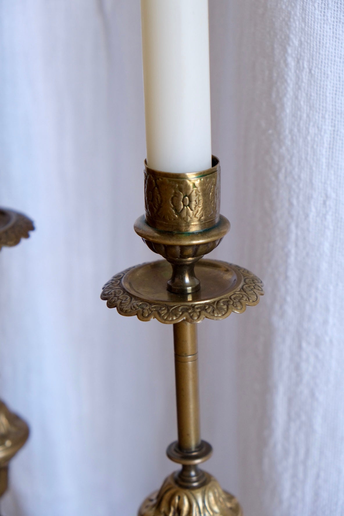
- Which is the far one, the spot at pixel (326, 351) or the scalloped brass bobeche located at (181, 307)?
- The spot at pixel (326, 351), I'd say.
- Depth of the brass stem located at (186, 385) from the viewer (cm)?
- The camera is 33 cm from the brass stem located at (186, 385).
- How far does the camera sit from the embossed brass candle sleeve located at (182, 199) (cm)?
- The embossed brass candle sleeve located at (182, 199) sits about 29 cm away.
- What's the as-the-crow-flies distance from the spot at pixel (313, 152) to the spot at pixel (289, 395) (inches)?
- Straight line: 5 in.
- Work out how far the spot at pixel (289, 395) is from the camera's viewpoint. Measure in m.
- It's roughly 0.42 m from the lens.
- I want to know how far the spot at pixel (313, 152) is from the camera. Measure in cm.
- The camera is 38 cm from the spot at pixel (313, 152).
